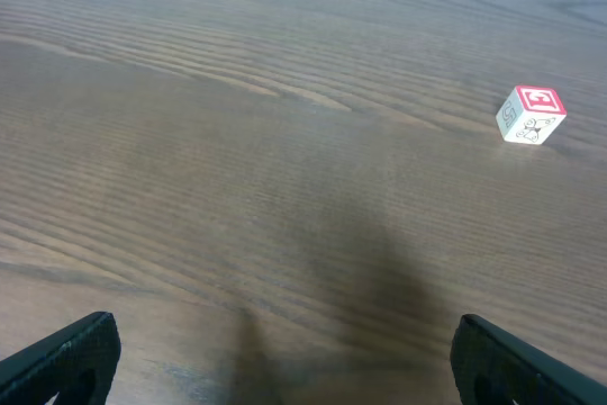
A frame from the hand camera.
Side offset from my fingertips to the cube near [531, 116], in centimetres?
Around 18.0 cm right.
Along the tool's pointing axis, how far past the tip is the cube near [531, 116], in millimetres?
Around 191 mm to go.
